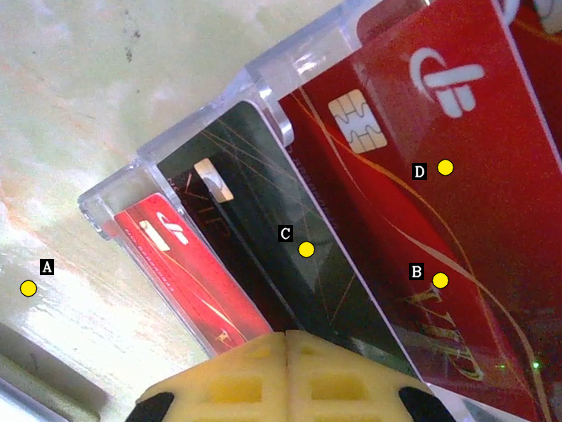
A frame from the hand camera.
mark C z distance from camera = 8 cm.
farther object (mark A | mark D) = Mark A.
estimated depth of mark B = 8 cm.
